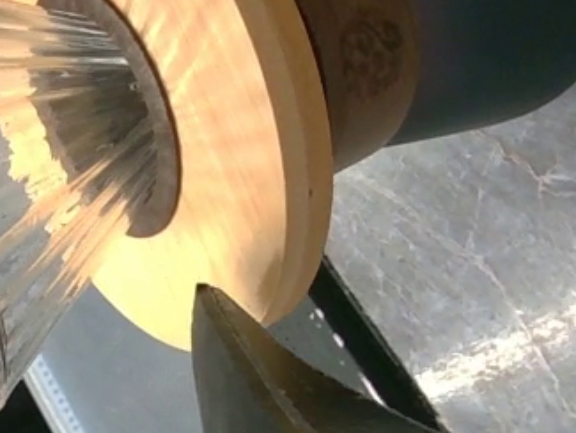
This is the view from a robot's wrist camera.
Looking through the camera, pixel (231,105) is about 5.2 in away.
Seen from the camera, pixel (211,181) lies at a depth of 5.8 in.
Seen from the camera, pixel (202,31) lies at a depth of 5.2 in.
Relative to the camera, pixel (135,286) sits at a depth of 7.4 in.
Pixel (202,31) and pixel (451,327) sit about 8.9 in from each other.
Pixel (85,114) lies at a distance from pixel (211,181) of about 1.1 in.
Of the two, pixel (85,114) and pixel (451,327), the farther is pixel (451,327).
